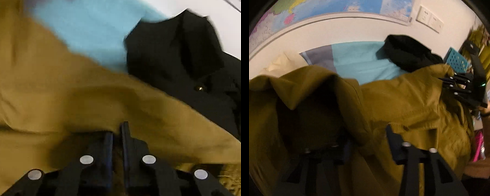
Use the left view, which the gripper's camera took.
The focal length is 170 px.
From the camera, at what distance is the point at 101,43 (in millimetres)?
264

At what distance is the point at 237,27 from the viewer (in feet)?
0.744

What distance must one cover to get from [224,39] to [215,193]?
294mm

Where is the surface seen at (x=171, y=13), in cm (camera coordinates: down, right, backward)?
(-16.5, 10.1, -28.7)

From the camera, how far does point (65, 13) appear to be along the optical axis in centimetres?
28.8

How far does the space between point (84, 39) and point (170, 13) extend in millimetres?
175

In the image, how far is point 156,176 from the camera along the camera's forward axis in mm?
66

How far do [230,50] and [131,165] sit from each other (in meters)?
0.299

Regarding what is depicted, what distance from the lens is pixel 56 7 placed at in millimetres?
292

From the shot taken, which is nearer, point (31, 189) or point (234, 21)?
point (31, 189)

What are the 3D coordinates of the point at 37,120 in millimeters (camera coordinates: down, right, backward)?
(19, -68, -125)

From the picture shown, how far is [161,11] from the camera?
295mm

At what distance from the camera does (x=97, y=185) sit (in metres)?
0.066

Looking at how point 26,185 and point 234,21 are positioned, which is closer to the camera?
point 26,185

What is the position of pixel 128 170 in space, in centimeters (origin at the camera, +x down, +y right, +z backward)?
(3.5, 0.4, -7.6)

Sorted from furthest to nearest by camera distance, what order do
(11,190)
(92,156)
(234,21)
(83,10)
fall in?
(83,10) → (234,21) → (92,156) → (11,190)

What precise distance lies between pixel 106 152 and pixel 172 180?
0.039 metres

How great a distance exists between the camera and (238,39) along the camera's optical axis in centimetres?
23.7

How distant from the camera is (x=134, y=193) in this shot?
68mm

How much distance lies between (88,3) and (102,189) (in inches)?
14.34

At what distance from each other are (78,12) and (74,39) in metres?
0.085

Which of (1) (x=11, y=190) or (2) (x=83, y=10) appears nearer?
(1) (x=11, y=190)

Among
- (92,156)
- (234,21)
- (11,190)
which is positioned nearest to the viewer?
(11,190)
